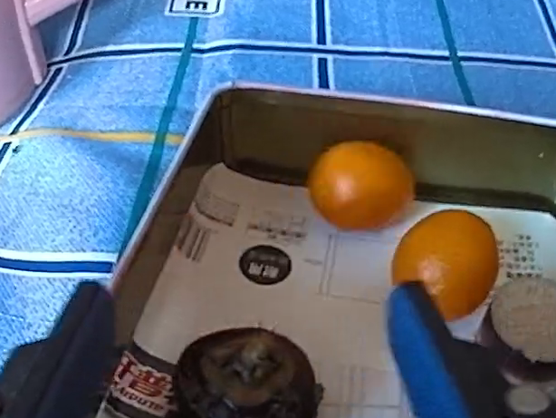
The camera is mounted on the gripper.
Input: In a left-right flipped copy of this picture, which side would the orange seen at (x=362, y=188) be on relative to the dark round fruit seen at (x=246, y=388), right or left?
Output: left
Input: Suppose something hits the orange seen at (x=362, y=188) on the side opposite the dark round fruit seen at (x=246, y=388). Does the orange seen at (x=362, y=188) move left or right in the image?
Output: left
